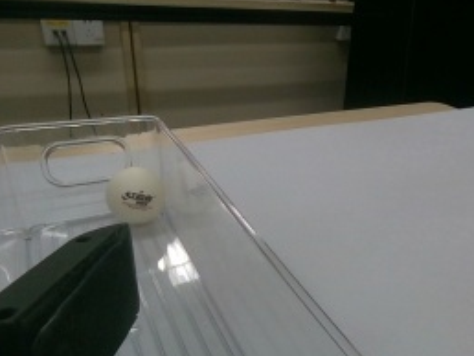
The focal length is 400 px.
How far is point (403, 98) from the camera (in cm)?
140.3
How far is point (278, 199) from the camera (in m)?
0.35
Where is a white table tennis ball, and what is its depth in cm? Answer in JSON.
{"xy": [135, 195], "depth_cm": 27.0}
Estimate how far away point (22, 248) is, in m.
0.26
